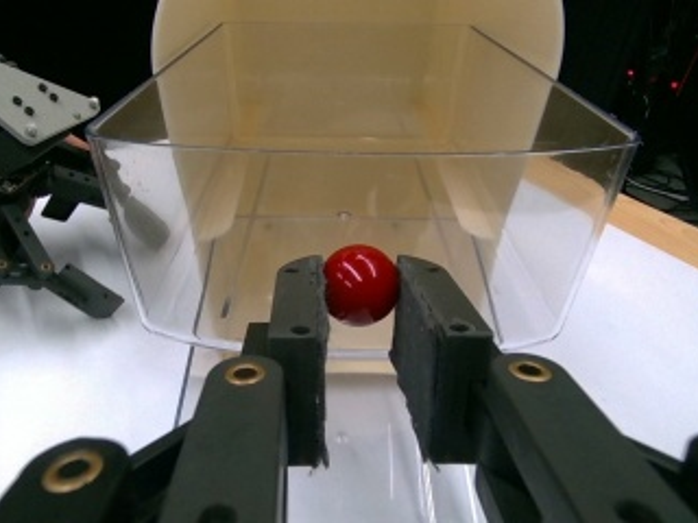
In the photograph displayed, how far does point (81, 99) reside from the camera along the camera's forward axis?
10.65 inches

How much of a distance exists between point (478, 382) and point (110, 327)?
0.27m

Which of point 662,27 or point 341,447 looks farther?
point 662,27

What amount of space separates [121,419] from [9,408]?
0.204 feet

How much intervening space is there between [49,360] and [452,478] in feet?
0.76

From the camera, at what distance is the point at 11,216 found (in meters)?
0.26

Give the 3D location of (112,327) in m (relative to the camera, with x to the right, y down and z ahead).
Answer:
(-0.148, 0.042, 0.286)

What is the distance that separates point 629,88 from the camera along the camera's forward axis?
165.3 centimetres

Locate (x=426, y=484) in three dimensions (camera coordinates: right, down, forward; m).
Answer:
(0.035, 0.103, 0.221)

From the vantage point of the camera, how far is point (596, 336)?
30.2 cm

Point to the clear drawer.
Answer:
[555, 219]

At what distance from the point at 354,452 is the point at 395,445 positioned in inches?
0.82

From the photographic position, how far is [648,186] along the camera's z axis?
1.81m

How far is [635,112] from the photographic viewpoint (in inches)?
66.96

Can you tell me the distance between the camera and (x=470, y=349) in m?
0.07

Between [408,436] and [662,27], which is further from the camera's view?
[662,27]

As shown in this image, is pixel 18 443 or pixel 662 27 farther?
pixel 662 27

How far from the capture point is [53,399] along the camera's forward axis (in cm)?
24.4
